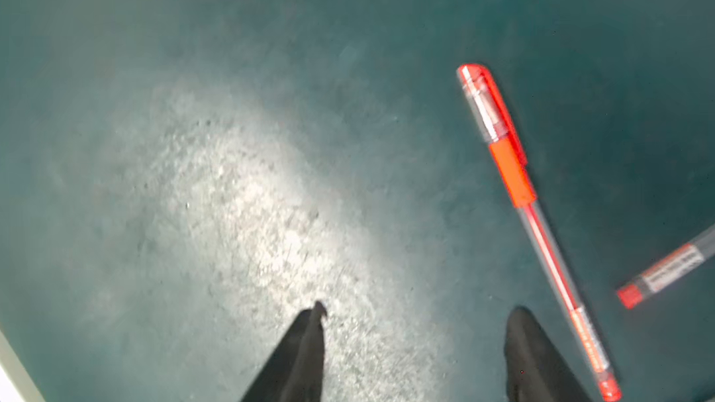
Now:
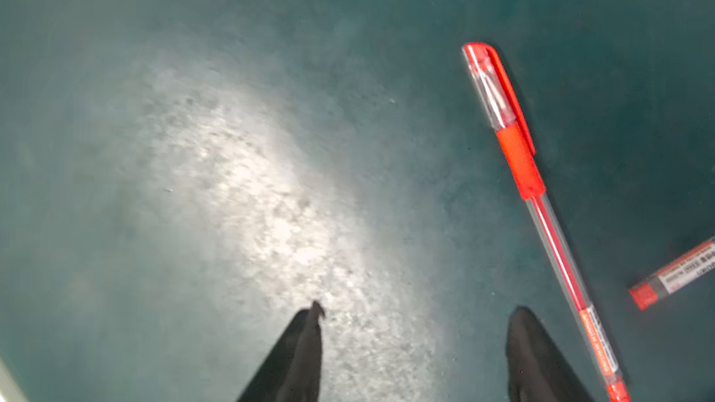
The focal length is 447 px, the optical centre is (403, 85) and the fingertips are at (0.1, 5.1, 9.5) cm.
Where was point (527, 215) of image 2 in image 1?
[520, 222]
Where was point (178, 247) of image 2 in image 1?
[196, 259]
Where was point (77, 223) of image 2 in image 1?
[102, 238]
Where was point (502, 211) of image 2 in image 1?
[497, 219]
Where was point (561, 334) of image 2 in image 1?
[556, 333]
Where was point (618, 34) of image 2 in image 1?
[599, 54]
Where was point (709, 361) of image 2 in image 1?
[694, 356]
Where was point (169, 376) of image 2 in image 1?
[186, 383]
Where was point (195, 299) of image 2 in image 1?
[212, 308]
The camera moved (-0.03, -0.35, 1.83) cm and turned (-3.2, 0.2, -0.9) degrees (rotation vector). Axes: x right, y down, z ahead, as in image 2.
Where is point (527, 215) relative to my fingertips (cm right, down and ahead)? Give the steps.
Same point in image 1: (520, 222)
Lens distortion: small
Corrected for the turn = (520, 222) rotated by (3.2, -0.2, 0.9) degrees = (515, 197)
Parallax in y = 197 − 215 = -18 px
Pixels from centre = 197 − 85 = 112 px
Depth = (focal length × move down − pixels from centre × move ahead) ÷ parallax = (447 × (-0.35) − 112 × 1.83) ÷ (-18) = (-156.45 − 204.96) ÷ (-18) = -361.41 ÷ (-18) = 20.1 cm
Right of the camera ≈ 5.6 cm
Down from the camera ≈ 5.5 cm
Offset = (right, down, depth) − fingertips = (5.6, 5.5, 20.1) − (0.1, 5.1, 9.5) = (5.5, 0.4, 10.6) cm
Between the fingers? no
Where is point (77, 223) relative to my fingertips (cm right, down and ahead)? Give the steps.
Same point in image 1: (102, 238)
Lens distortion: small
Corrected for the turn = (102, 238) rotated by (3.2, -0.2, 0.9) degrees = (103, 206)
Parallax in x = 103 − 77 = 26 px
Pixels from centre = 103 − 403 = -300 px
Depth = (focal length × move right − pixels from centre × move ahead) ÷ parallax = (447 × (-0.03) − (-300) × 1.83) ÷ 26 = (-13.41 − (-549)) ÷ 26 = 535.59 ÷ 26 = 20.6 cm
Right of the camera ≈ -15.1 cm
Down from the camera ≈ 6.0 cm
Offset = (right, down, depth) − fingertips = (-15.1, 6.0, 20.6) − (0.1, 5.1, 9.5) = (-15.2, 0.9, 11.1) cm
Between the fingers? no
